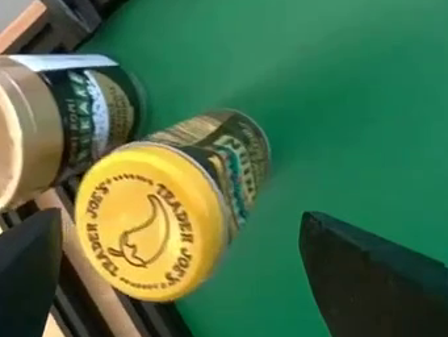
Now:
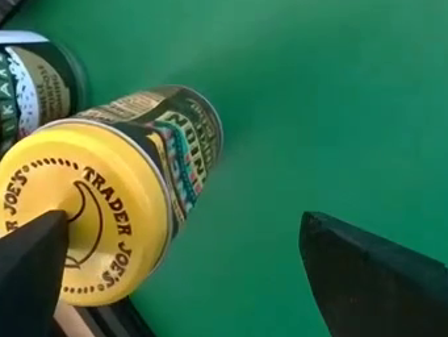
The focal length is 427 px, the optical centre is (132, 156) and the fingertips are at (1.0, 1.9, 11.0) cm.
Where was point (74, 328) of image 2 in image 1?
[120, 325]
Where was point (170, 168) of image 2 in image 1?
[228, 187]
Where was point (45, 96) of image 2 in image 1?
[114, 114]
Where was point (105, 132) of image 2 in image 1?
[174, 154]
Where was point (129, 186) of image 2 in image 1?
[193, 201]
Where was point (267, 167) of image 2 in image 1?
[313, 187]
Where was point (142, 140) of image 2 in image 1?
[205, 162]
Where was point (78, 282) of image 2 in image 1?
[143, 279]
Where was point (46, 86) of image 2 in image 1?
[115, 105]
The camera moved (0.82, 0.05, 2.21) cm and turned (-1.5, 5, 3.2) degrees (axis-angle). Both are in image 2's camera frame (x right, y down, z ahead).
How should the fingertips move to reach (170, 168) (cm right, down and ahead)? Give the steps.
Match in image 1: (228, 187)
Lens distortion: small
Without the rotation = (228, 187) rotated by (1.5, -5, -3.2) degrees = (191, 171)
Parallax in x = 191 - 170 = 21 px
Pixels from centre = 191 - 132 = 59 px
Depth = (focal length · move right - pixels from centre · move ahead) / parallax = (427 · 0.82 - 59 · 2.21) / 21 = (350.14 - 130.39) / 21 = 219.75 / 21 = 10.5 cm
Right of the camera = (x - centre x) · depth / focal length = (170 - 132) · 10.5 / 427 = 0.9 cm
Down from the camera = (y - centre y) · depth / focal length = (168 - 156) · 10.5 / 427 = 0.3 cm
Offset = (right, down, depth) - fingertips = (0.9, 0.3, 10.5) - (1.0, 1.9, 11.0) = (-0.1, -1.6, -0.5) cm
Between the fingers? maybe
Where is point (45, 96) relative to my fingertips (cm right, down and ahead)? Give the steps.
Match in image 1: (114, 114)
Lens distortion: small
Without the rotation = (114, 114) rotated by (1.5, -5, -3.2) degrees = (74, 104)
Parallax in x = 74 - 45 = 29 px
Pixels from centre = 74 - 132 = -58 px
Depth = (focal length · move right - pixels from centre · move ahead) / parallax = (427 · 0.82 - (-58) · 2.21) / 29 = (350.14 - (-128.18)) / 29 = 478.32 / 29 = 16.5 cm
Right of the camera = (x - centre x) · depth / focal length = (45 - 132) · 16.5 / 427 = -3.4 cm
Down from the camera = (y - centre y) · depth / focal length = (96 - 156) · 16.5 / 427 = -2.3 cm
Offset = (right, down, depth) - fingertips = (-3.4, -2.3, 16.5) - (1.0, 1.9, 11.0) = (-4.4, -4.2, 5.5) cm
Between the fingers? no
